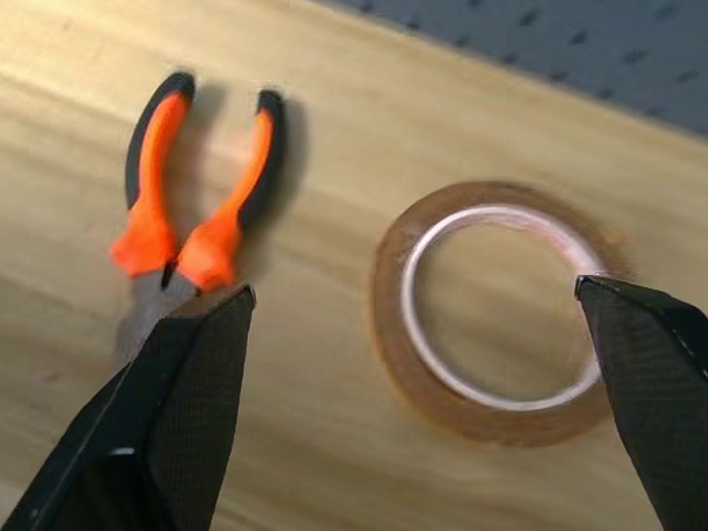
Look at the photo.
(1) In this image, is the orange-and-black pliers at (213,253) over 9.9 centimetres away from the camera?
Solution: yes
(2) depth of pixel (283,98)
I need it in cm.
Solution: It's roughly 23 centimetres from the lens.
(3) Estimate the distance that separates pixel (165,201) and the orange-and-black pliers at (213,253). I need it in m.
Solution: The distance is about 0.04 metres.
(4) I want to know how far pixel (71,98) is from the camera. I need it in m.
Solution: 0.22 metres, roughly.
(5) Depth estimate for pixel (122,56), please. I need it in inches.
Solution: About 9 inches from the camera.
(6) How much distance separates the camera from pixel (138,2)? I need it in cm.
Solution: Approximately 24 centimetres.
